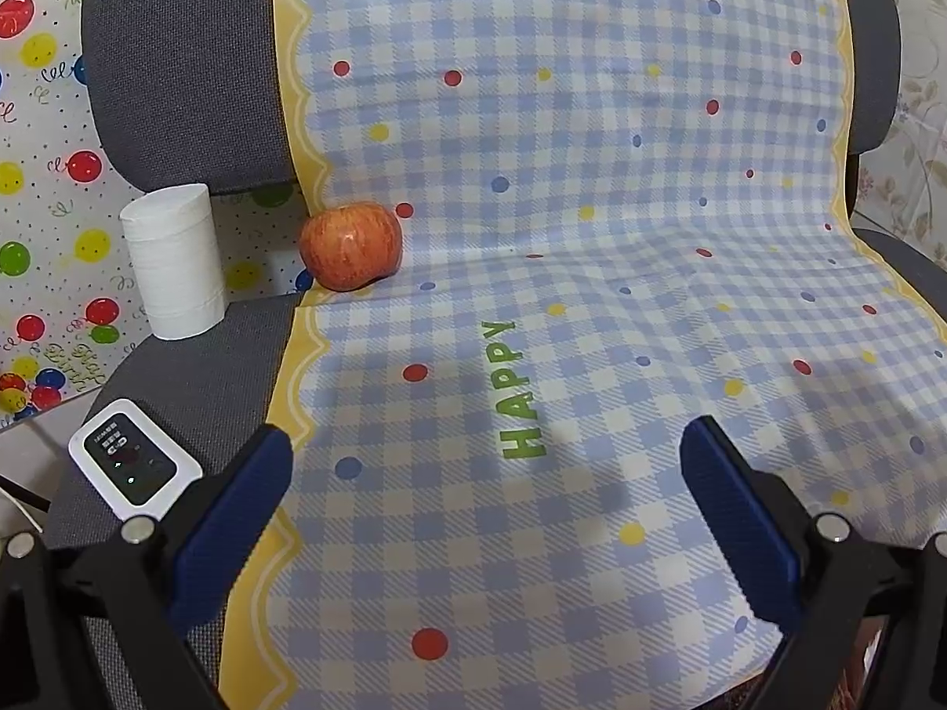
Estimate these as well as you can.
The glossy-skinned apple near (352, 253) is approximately 3 in in width.
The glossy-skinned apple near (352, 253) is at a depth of 14 in.
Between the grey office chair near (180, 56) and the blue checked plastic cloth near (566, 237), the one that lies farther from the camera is the blue checked plastic cloth.
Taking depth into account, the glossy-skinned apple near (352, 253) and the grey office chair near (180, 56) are 8 in apart.
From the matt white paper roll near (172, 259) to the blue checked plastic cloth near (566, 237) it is 13 in.
